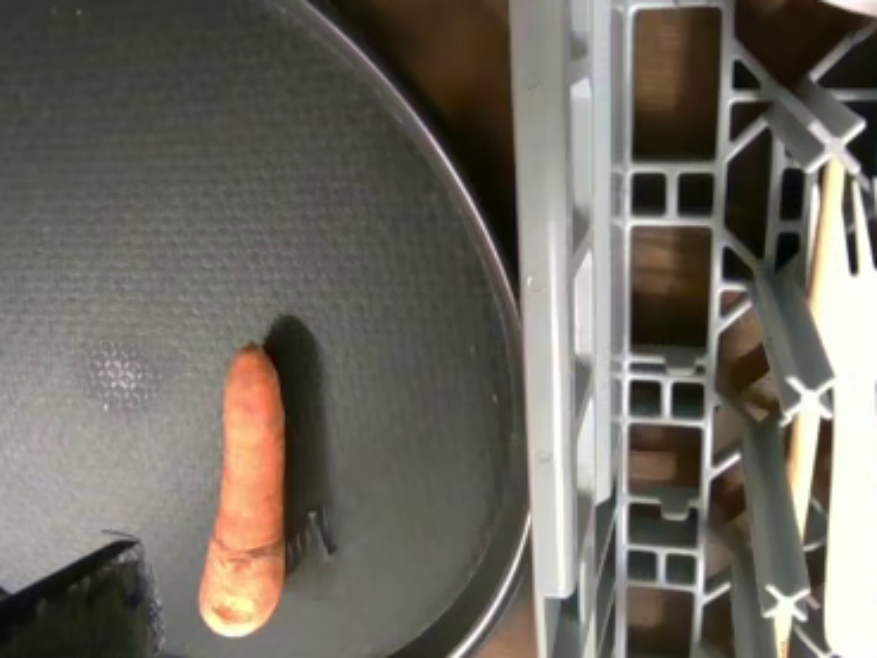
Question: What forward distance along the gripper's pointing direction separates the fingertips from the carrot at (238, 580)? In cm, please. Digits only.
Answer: 15.7

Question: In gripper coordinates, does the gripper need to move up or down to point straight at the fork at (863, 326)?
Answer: down

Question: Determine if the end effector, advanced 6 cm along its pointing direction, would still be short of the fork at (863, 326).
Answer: Yes

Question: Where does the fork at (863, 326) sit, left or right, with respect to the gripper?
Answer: right

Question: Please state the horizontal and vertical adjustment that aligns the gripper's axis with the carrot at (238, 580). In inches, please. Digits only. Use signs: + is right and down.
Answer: -4.4, 6.0

